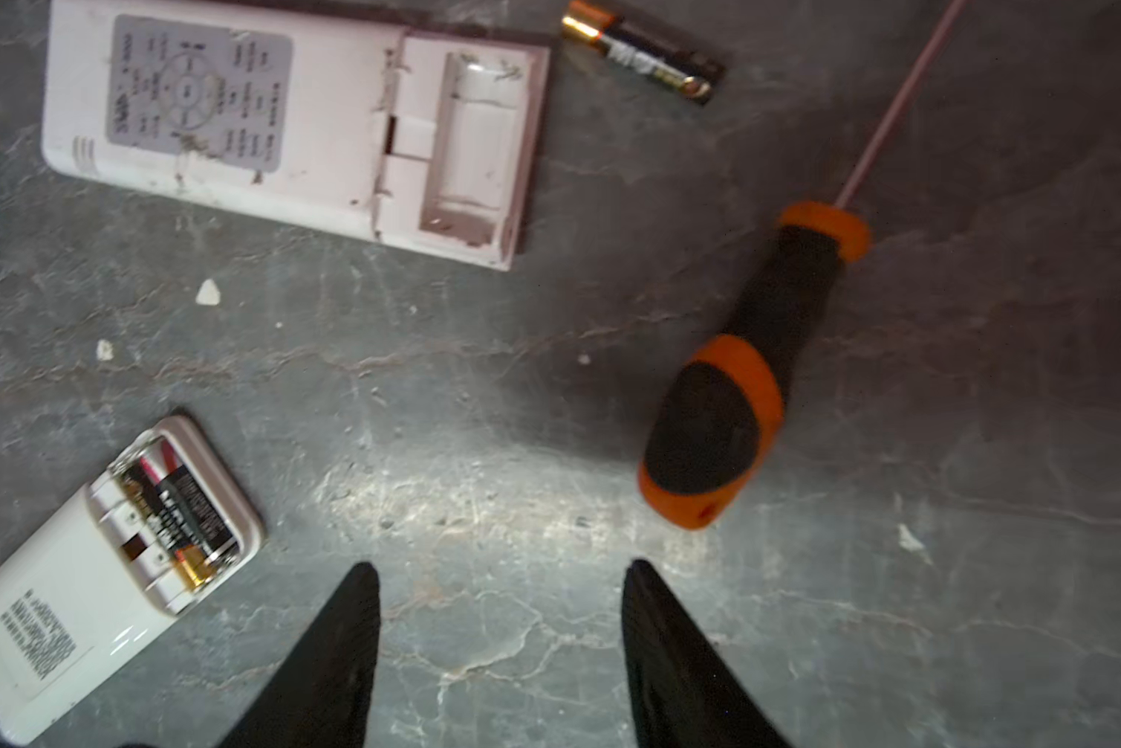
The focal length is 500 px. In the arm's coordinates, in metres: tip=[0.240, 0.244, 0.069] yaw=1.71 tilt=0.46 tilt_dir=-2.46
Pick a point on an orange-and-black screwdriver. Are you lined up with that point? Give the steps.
Orange-and-black screwdriver: at (753, 368)
Going straight down, the gripper lands at: (536, 470)
Offset right in the image ~ 0.053 m
Offset up in the image ~ 0.035 m
Image right, in the arm's axes = (cos(yaw), sin(yaw)) = (cos(1.71), sin(1.71)) = (-0.139, 0.990)
Image up, in the arm's axes = (-sin(yaw), cos(yaw)) = (-0.990, -0.139)
Move = offset right * image right + offset up * image up = 0.053 * (-0.139, 0.990) + 0.035 * (-0.990, -0.139) = (-0.042, 0.048) m
New position = tip + move = (0.240, 0.244) + (-0.042, 0.048) = (0.198, 0.292) m
Length of the move = sqrt((-0.042)**2 + 0.048**2) = 0.064 m
Lined up (within 0.02 m)? 0.064 >= 0.02, so no
